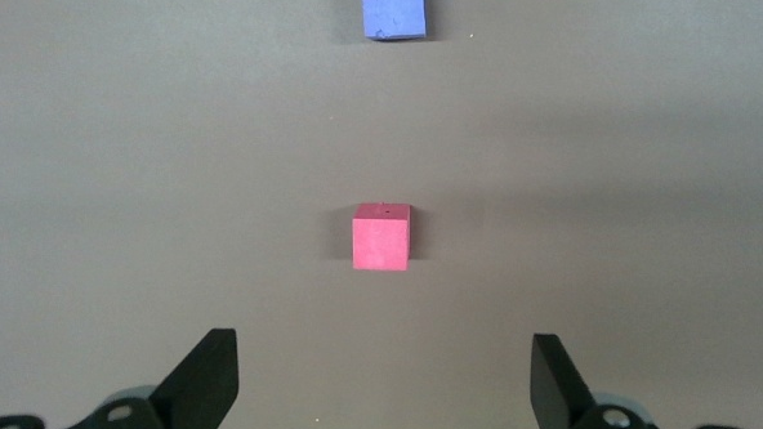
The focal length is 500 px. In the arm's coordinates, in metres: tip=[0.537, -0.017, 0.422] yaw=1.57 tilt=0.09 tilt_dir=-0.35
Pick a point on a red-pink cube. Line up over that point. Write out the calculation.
Red-pink cube: pixel (379, 224)
Where the gripper would land: (419, 163)
Offset right in the picture ≈ -0.043 m
Offset up in the picture ≈ -0.058 m
Picture right, in the arm's axes = (cos(yaw), sin(yaw)) = (cos(1.57), sin(1.57)) = (0.001, 1.000)
Picture up, in the arm's axes = (-sin(yaw), cos(yaw)) = (-1.000, 0.001)
Move = offset right * picture right + offset up * picture up = -0.043 * (0.001, 1.000) + (-0.058) * (-1.000, 0.001) = (0.058, -0.043) m
Goal = tip + move = (0.537, -0.017) + (0.058, -0.043) = (0.595, -0.060) m
Distance to move = sqrt(0.058^2 + (-0.043)^2) = 0.072 m
Lined up to begin with (within 0.02 m)? 0.072 >= 0.02, so no
